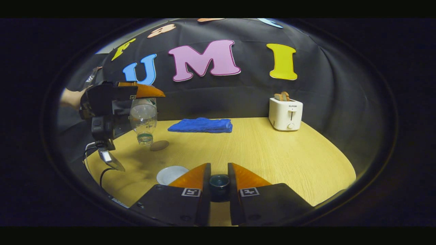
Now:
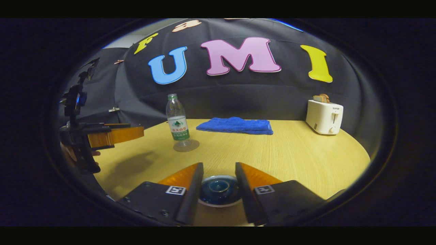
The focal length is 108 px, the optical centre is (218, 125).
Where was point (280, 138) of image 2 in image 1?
[239, 135]
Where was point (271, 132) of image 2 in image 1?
[229, 131]
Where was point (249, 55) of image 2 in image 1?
[211, 59]
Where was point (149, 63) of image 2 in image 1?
[123, 70]
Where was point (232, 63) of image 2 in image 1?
[195, 68]
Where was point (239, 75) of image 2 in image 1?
[202, 79]
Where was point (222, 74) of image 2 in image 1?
[186, 80]
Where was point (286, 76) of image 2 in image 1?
[247, 77]
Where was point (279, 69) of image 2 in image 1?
[239, 71]
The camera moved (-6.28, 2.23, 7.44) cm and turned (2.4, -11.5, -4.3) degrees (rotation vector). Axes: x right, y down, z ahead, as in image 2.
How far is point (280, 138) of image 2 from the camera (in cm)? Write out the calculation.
Same point in image 1: (239, 135)
Lens distortion: too large to triangulate
Estimated depth ≈ 36.4 cm
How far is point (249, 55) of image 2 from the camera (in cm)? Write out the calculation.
Same point in image 1: (211, 59)
Lens distortion: too large to triangulate
Estimated depth ≈ 42.0 cm
